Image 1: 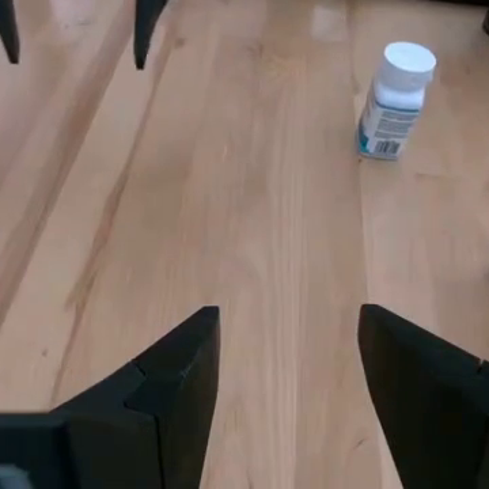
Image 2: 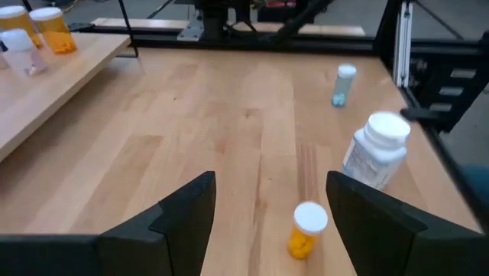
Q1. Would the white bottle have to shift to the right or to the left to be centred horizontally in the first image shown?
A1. Left.

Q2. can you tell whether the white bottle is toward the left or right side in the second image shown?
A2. Right.

